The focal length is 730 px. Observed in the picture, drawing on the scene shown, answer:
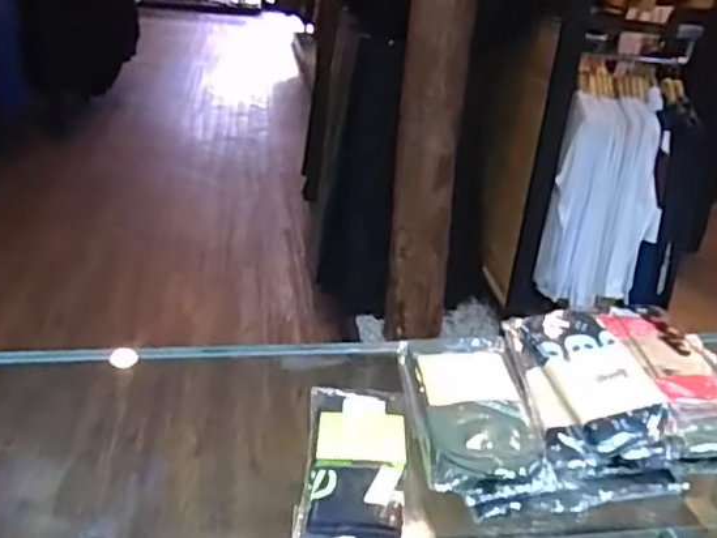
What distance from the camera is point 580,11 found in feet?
7.556

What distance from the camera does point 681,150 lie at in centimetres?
251.8

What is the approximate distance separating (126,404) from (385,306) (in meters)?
0.991

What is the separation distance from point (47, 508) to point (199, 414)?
529 millimetres

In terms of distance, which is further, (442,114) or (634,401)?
(442,114)

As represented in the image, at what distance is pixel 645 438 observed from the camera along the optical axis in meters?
0.641

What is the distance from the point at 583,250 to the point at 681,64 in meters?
0.722

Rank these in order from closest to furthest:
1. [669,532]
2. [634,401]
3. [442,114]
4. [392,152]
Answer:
[634,401], [669,532], [442,114], [392,152]

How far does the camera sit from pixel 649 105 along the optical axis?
2544 mm

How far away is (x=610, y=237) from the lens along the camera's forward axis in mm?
2604

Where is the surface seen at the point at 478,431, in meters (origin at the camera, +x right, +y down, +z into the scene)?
(0.106, 0.143, 0.643)

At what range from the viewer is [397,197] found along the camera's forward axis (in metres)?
2.650

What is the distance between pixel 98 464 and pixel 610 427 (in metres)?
2.042

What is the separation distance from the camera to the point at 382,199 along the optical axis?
2.751 metres

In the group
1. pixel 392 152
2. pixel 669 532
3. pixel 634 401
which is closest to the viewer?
pixel 634 401

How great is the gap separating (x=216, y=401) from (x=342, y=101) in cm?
122.9

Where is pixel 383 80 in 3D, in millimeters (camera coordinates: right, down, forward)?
(89, -674, 2620)

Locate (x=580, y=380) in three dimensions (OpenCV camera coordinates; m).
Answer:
(0.207, 0.104, 0.677)

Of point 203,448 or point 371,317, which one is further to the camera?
point 371,317

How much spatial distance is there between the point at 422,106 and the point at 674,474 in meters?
1.871

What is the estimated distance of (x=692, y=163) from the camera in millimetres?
2569

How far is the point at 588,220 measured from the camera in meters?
2.569
